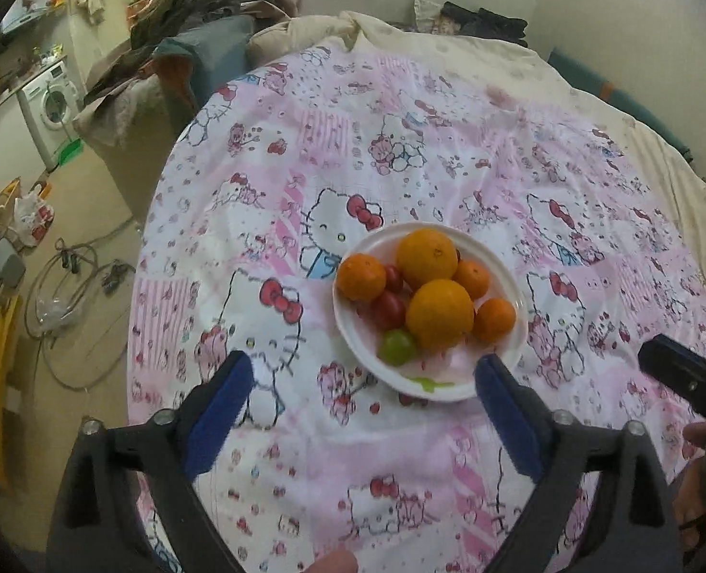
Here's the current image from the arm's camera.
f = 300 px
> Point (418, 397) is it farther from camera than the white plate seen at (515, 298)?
No.
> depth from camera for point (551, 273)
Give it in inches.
12.0in.
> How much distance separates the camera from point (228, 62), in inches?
14.8in.
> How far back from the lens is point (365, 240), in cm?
30.1cm.
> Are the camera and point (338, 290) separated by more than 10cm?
Yes.
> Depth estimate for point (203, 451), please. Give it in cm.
6.7cm.
